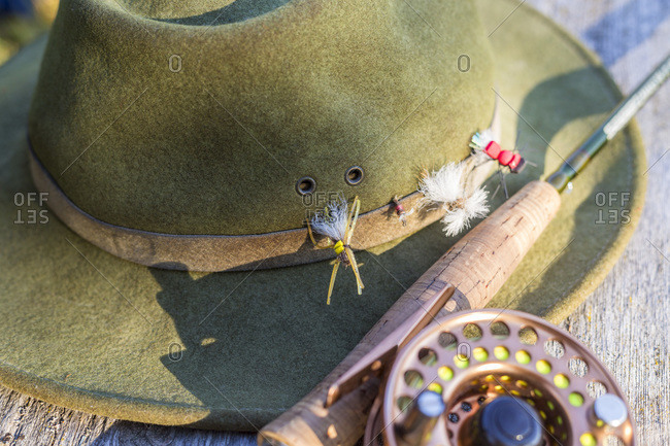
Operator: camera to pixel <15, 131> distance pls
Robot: 42.6 centimeters
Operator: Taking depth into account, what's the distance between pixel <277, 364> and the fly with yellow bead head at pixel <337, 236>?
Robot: 4.9 centimeters
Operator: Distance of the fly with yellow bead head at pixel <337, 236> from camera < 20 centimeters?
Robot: No
